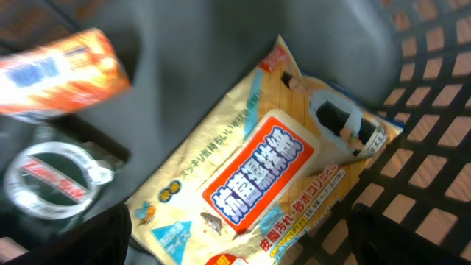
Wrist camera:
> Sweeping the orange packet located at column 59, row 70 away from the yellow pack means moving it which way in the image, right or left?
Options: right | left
left
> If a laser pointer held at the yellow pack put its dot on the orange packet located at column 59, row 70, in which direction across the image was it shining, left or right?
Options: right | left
left
